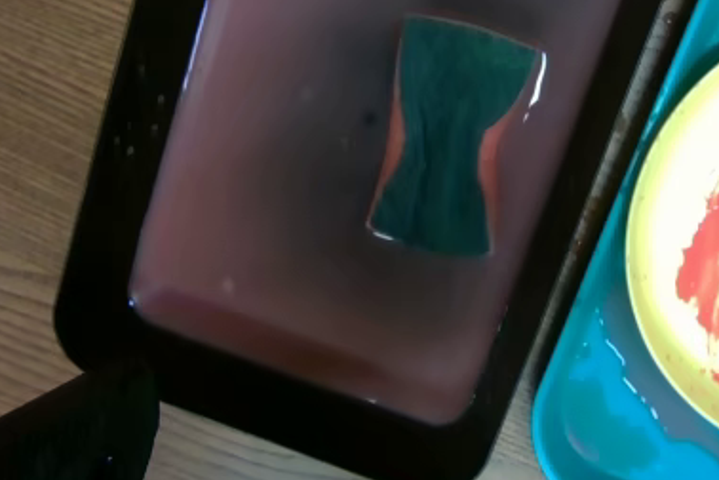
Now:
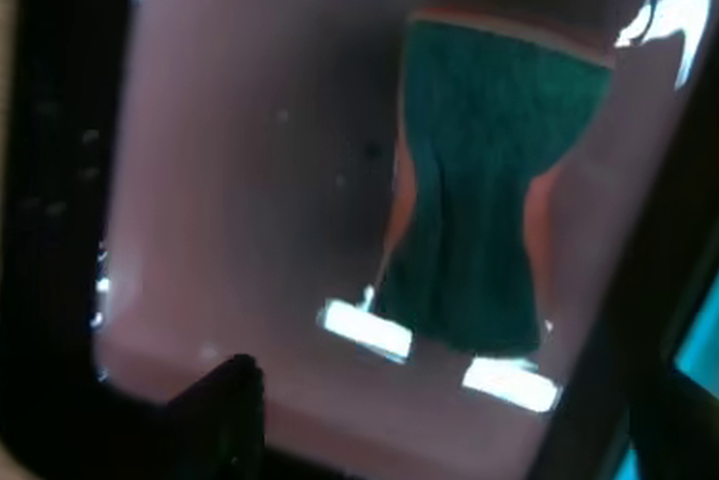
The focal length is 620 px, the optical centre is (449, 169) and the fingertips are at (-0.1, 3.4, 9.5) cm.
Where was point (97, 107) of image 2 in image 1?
[170, 77]
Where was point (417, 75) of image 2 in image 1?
[410, 54]
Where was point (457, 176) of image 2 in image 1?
[435, 123]
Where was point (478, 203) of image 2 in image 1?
[449, 143]
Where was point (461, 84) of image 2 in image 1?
[440, 59]
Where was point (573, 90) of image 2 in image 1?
[513, 63]
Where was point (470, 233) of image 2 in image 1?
[443, 165]
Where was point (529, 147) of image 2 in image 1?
[484, 104]
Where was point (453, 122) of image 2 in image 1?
[434, 86]
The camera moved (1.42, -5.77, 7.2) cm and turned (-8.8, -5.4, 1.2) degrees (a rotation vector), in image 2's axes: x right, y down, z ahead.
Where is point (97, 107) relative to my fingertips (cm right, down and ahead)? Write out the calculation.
Match in image 1: (170, 77)
Lens distortion: small
With the camera's turn undone = (170, 77) rotated by (8.8, 5.4, -1.2) degrees = (227, -13)
Disparity in x = 227 - 97 = 130 px
Pixels from centre = 227 - 449 = -222 px
Depth = (focal length * move right - pixels from centre * move ahead) / disparity = (620 * 1.42 - (-222) * 7.2) / 130 = (880.4 - (-1598.4)) / 130 = 2478.8 / 130 = 19.1 cm
Right of the camera = (x - centre x) * depth / focal length = (97 - 449) * 19.1 / 620 = -10.8 cm
Down from the camera = (y - centre y) * depth / focal length = (107 - 169) * 19.1 / 620 = -1.9 cm
Offset = (right, down, depth) - fingertips = (-10.8, -1.9, 19.1) - (-0.1, 3.4, 9.5) = (-10.7, -5.3, 9.6) cm
Is that point where the fingertips would close? no
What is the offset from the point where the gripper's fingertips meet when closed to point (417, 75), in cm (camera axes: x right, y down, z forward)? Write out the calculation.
Match in image 1: (410, 54)
Lens distortion: small
With the camera's turn undone = (410, 54) rotated by (8.8, 5.4, -1.2) degrees = (465, -48)
Disparity in y = -48 - 75 = -123 px
Pixels from centre = -48 - 169 = -217 px
Depth = (focal length * move down - pixels from centre * move ahead) / disparity = (620 * (-5.77) - (-217) * 7.2) / (-123) = (-3577.4 - (-1562.4)) / (-123) = -2015 / (-123) = 16.4 cm
Right of the camera = (x - centre x) * depth / focal length = (417 - 449) * 16.4 / 620 = -0.8 cm
Down from the camera = (y - centre y) * depth / focal length = (75 - 169) * 16.4 / 620 = -2.5 cm
Offset = (right, down, depth) - fingertips = (-0.8, -2.5, 16.4) - (-0.1, 3.4, 9.5) = (-0.7, -5.9, 6.9) cm
Is that point where the fingertips would close? no
